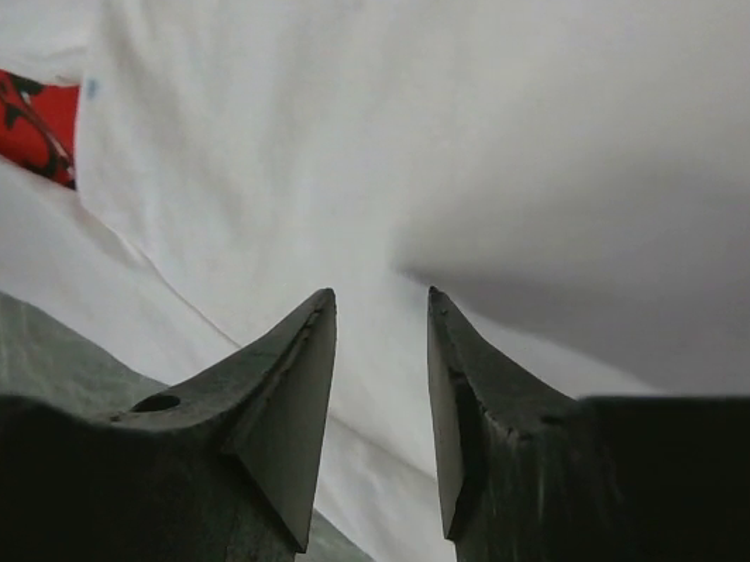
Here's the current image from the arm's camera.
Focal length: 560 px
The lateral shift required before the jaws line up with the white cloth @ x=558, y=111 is 0.043 metres right.
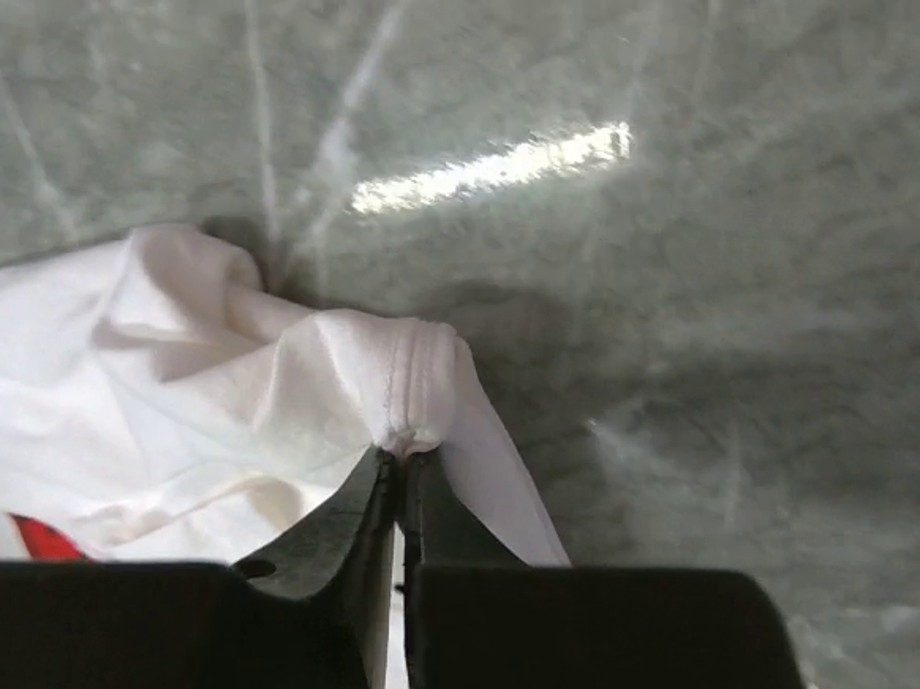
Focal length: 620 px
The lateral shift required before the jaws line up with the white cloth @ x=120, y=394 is 0.108 metres left.
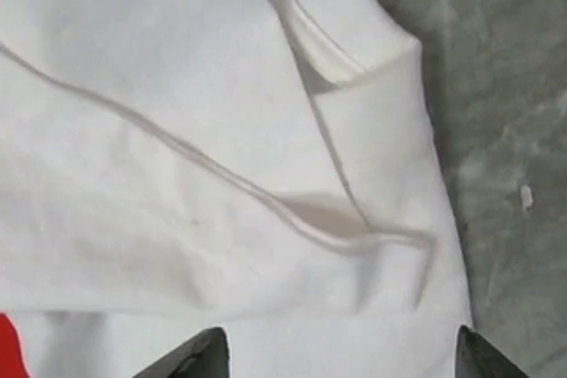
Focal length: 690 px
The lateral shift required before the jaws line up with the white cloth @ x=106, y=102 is 0.080 metres left.
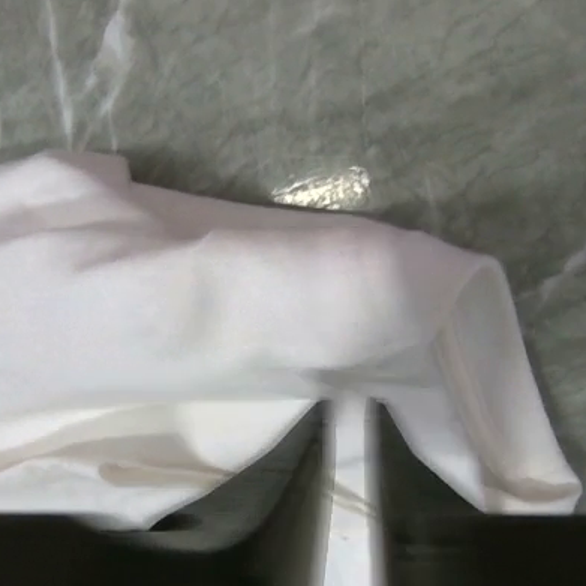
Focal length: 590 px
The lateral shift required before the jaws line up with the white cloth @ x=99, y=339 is 0.086 metres left.
